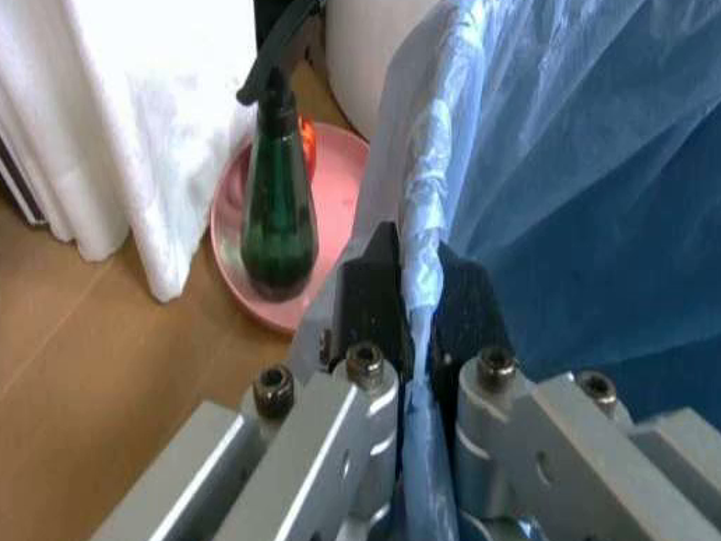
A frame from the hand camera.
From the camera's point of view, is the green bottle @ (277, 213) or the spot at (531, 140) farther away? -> the green bottle @ (277, 213)
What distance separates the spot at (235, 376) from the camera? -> 443 mm
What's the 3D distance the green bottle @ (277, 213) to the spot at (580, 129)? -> 271 mm
